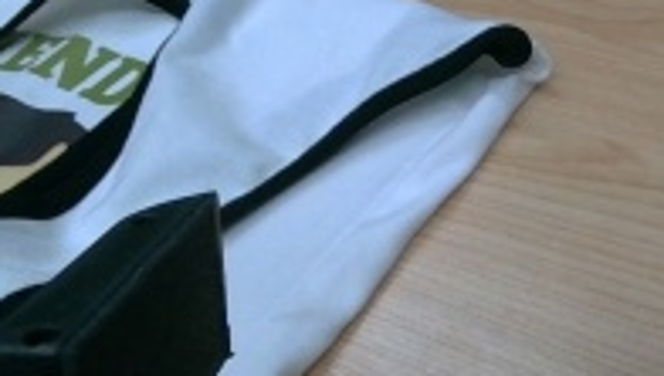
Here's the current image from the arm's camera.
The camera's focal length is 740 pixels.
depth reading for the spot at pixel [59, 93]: 276 mm
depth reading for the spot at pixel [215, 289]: 99 mm
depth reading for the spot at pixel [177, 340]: 88 mm
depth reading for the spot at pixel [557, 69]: 228 mm
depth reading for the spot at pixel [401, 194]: 202 mm
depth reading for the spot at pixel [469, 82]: 224 mm
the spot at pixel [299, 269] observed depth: 194 mm
